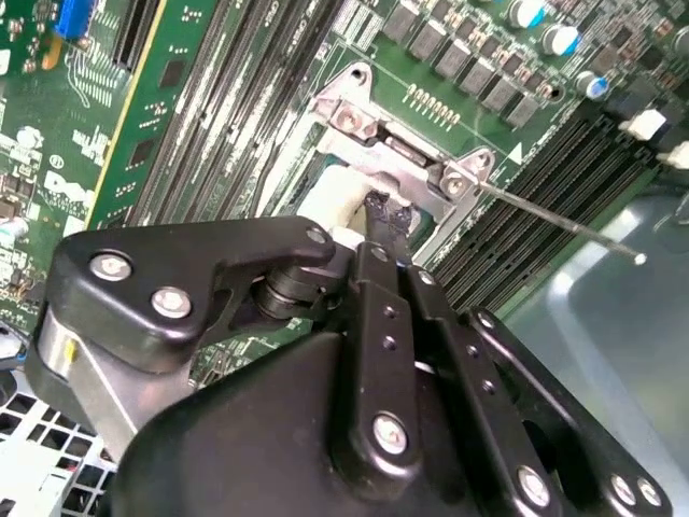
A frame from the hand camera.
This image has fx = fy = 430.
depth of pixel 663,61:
141 mm.
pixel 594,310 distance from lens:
167 mm.
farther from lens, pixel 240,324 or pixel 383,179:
Pixel 383,179.
